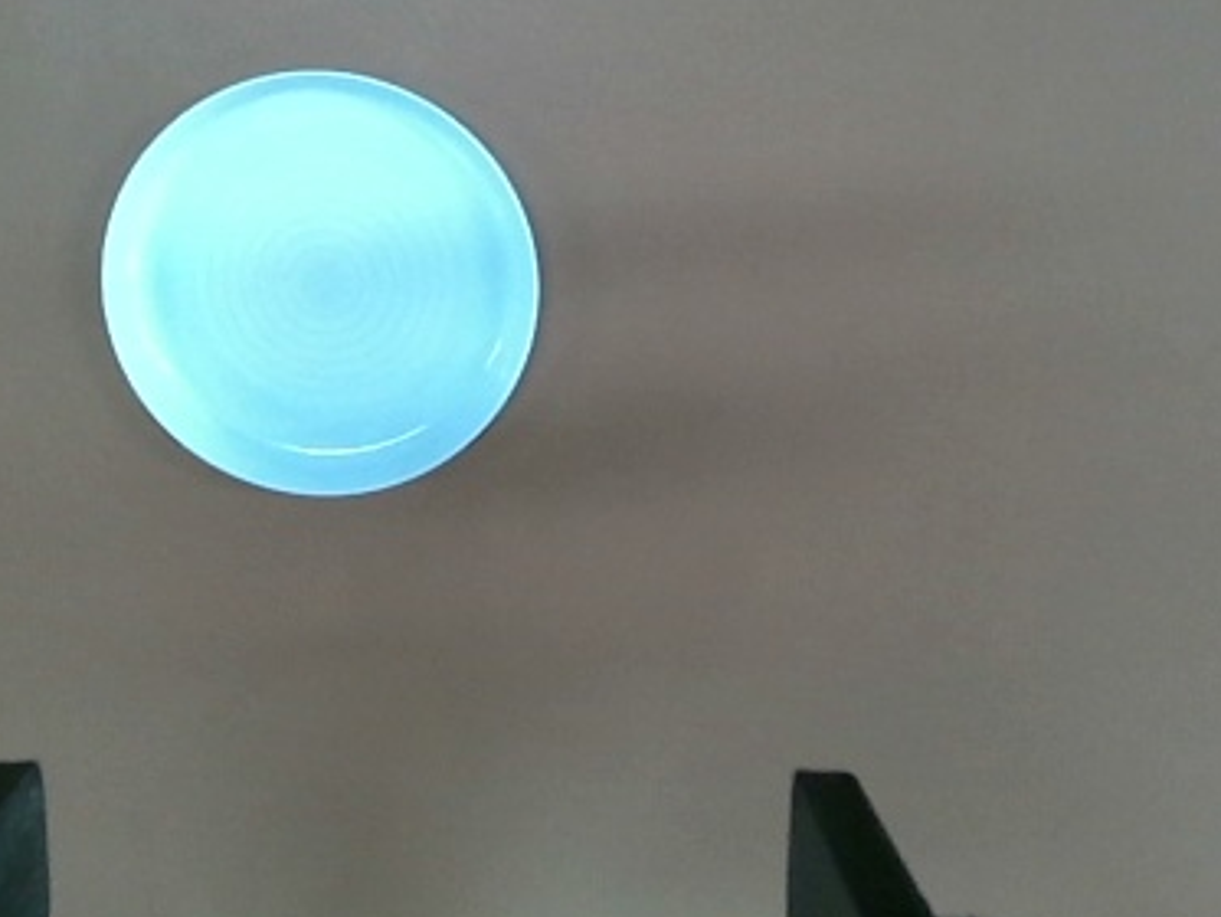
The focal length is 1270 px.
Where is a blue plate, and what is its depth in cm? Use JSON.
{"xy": [322, 250], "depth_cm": 54.5}
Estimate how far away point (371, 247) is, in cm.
54.5
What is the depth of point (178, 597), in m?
0.589
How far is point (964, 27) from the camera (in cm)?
53.6
